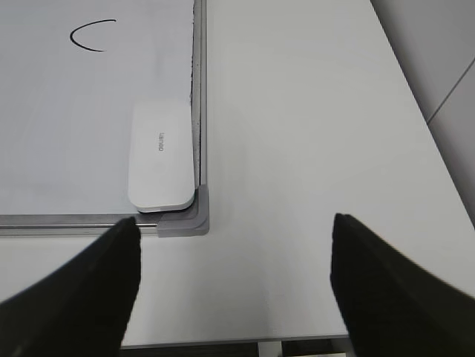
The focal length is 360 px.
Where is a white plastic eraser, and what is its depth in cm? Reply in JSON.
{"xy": [160, 163], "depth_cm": 35.6}
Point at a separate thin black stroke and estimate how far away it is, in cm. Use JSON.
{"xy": [71, 35], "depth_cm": 48.7}
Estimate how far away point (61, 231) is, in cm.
32.3
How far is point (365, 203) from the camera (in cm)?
37.1
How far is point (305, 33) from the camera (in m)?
0.54
